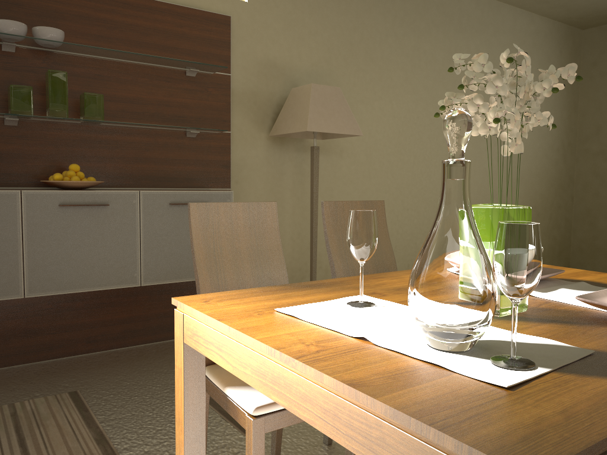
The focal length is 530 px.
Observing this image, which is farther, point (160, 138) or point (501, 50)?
point (501, 50)

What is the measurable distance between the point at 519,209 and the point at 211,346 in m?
0.76

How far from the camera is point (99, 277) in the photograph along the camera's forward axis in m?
2.98

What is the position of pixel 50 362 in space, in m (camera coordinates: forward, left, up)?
(3.16, 1.52, -0.81)

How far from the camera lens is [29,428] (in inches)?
90.6

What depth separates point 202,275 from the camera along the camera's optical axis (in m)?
1.78

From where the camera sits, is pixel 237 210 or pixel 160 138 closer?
pixel 237 210

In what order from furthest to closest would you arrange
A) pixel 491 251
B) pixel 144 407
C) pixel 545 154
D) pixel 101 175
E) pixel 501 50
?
pixel 545 154 → pixel 501 50 → pixel 101 175 → pixel 144 407 → pixel 491 251

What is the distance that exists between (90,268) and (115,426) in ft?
3.16

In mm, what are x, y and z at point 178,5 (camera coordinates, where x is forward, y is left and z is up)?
(3473, 824, 1471)

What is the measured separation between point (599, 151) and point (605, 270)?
4.68ft

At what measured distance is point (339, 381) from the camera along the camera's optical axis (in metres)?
0.79

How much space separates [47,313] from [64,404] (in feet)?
2.61

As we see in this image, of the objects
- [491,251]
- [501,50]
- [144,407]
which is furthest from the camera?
[501,50]

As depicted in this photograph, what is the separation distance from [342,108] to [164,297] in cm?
181

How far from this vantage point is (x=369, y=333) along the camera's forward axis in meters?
1.03

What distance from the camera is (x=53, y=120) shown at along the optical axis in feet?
9.74

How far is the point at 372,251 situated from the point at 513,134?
41 centimetres

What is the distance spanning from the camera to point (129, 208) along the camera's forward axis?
120 inches

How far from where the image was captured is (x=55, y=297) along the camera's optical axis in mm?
3176

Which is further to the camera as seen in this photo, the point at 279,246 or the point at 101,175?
the point at 101,175

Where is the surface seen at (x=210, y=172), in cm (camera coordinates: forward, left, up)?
(369, 66, 39)

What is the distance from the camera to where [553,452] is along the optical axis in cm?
59
